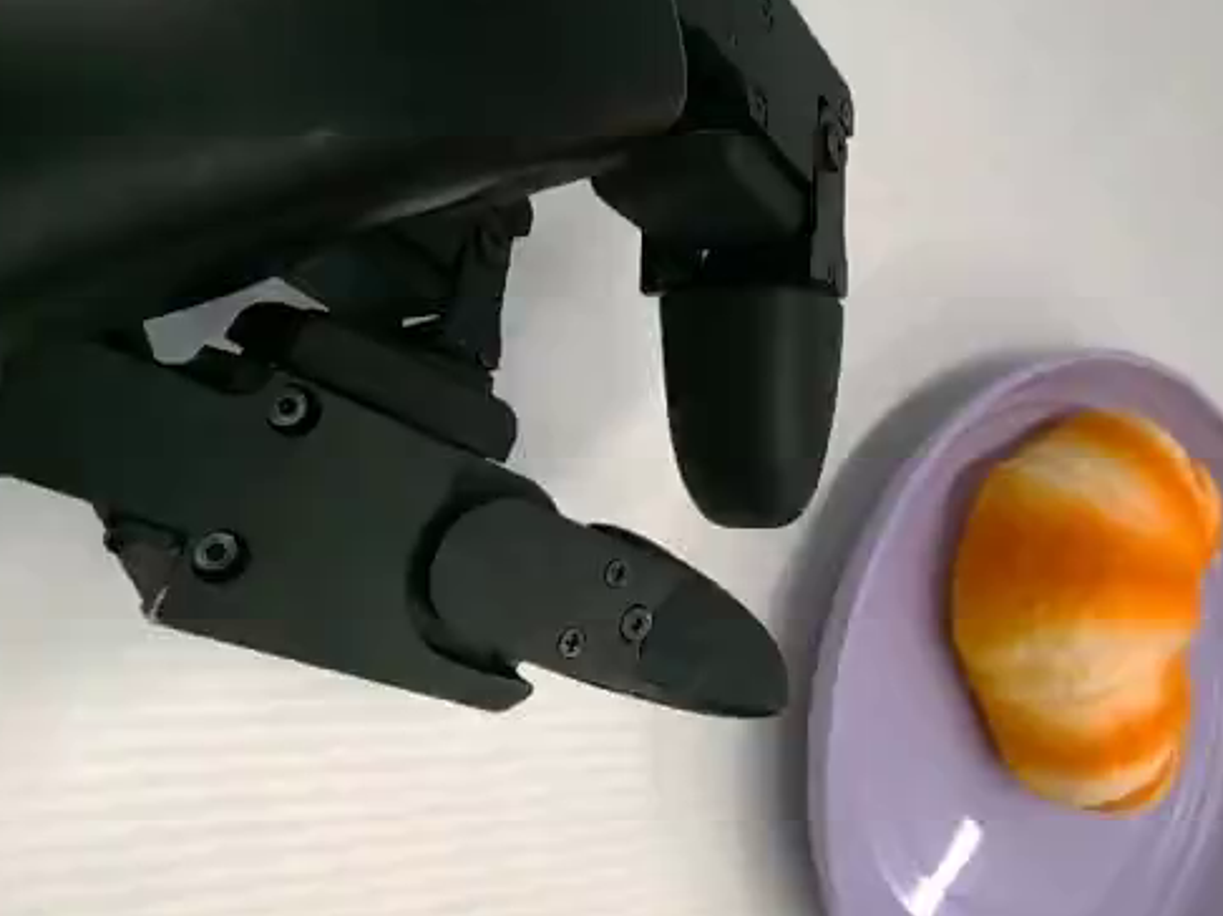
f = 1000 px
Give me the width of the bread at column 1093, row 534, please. 0.060 metres
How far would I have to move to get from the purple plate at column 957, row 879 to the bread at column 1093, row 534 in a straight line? 0.104 metres
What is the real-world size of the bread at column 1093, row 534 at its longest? 0.103 metres
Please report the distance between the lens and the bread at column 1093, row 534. 0.243 metres
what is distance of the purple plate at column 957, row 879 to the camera 0.267 metres
